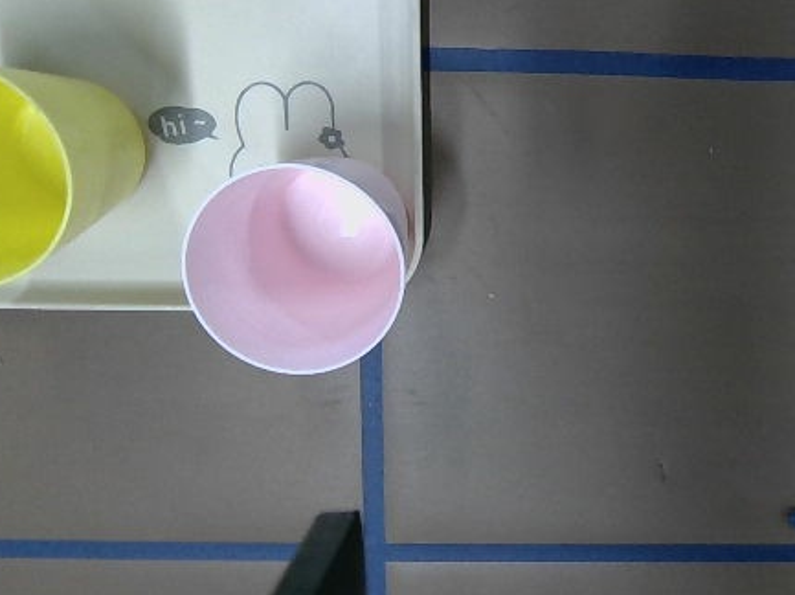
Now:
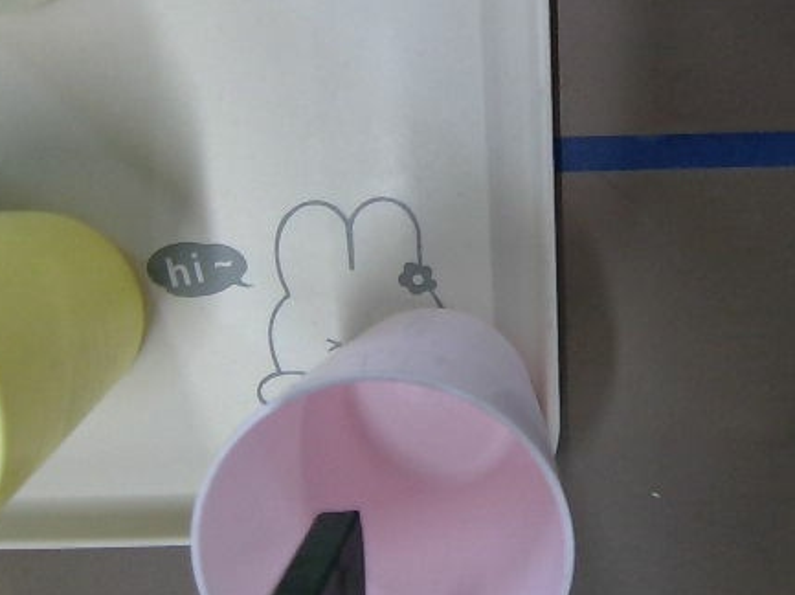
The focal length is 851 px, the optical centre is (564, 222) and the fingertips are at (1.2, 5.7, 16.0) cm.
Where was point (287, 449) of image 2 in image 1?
[239, 218]
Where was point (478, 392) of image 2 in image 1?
[365, 190]
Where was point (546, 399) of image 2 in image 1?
[413, 220]
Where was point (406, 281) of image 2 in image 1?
[324, 140]
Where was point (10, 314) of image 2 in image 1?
[69, 128]
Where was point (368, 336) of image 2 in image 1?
[294, 162]
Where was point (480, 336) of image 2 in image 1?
[371, 174]
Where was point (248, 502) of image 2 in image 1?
[213, 252]
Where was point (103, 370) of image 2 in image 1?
[120, 181]
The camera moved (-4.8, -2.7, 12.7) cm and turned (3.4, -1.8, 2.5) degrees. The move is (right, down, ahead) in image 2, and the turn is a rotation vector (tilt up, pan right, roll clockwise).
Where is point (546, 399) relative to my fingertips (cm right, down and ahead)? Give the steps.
In image 1: (413, 220)
Lens distortion: small
Corrected for the turn = (413, 220) rotated by (-3.4, 1.8, -2.5) degrees = (441, 276)
Shift in y = 276 - 399 = -123 px
Pixels from centre = 276 - 222 = 54 px
Depth = (focal length * move down - pixels from centre * move ahead) / shift = (851 * (-2.7) - 54 * 12.7) / (-123) = (-2297.7 - 685.8) / (-123) = -2983.5 / (-123) = 24.3 cm
Right of the camera = (x - centre x) * depth / focal length = (546 - 564) * 24.3 / 851 = -0.5 cm
Down from the camera = (y - centre y) * depth / focal length = (399 - 222) * 24.3 / 851 = 5.1 cm
Offset = (right, down, depth) - fingertips = (-0.5, 5.1, 24.3) - (1.2, 5.7, 16.0) = (-1.7, -0.6, 8.3) cm
Between the fingers? no
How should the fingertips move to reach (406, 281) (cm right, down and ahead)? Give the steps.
In image 1: (324, 140)
Lens distortion: small
Corrected for the turn = (324, 140) rotated by (-3.4, 1.8, -2.5) degrees = (351, 201)
Shift in y = 201 - 281 = -80 px
Pixels from centre = 201 - 222 = -21 px
Depth = (focal length * move down - pixels from centre * move ahead) / shift = (851 * (-2.7) - (-21) * 12.7) / (-80) = (-2297.7 - (-266.7)) / (-80) = -2031 / (-80) = 25.4 cm
Right of the camera = (x - centre x) * depth / focal length = (406 - 564) * 25.4 / 851 = -4.7 cm
Down from the camera = (y - centre y) * depth / focal length = (281 - 222) * 25.4 / 851 = 1.8 cm
Offset = (right, down, depth) - fingertips = (-4.7, 1.8, 25.4) - (1.2, 5.7, 16.0) = (-5.9, -3.9, 9.4) cm
Between the fingers? no
